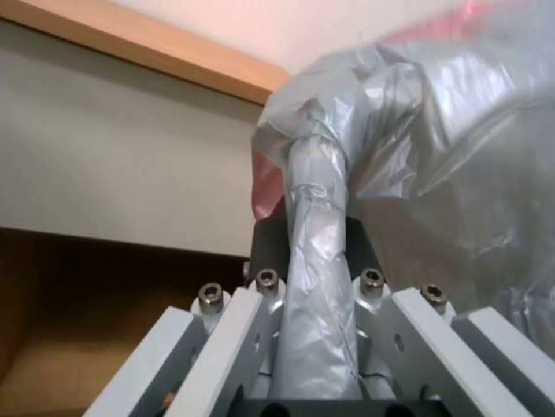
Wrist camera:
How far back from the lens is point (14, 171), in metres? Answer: Its depth is about 0.243 m.
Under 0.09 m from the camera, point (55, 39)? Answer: no
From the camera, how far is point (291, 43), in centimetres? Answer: It's 59.8 cm away.
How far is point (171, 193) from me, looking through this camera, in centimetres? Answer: Around 28.9 cm.
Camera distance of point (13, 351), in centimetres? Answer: Its depth is about 39.0 cm.
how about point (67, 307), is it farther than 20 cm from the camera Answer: yes
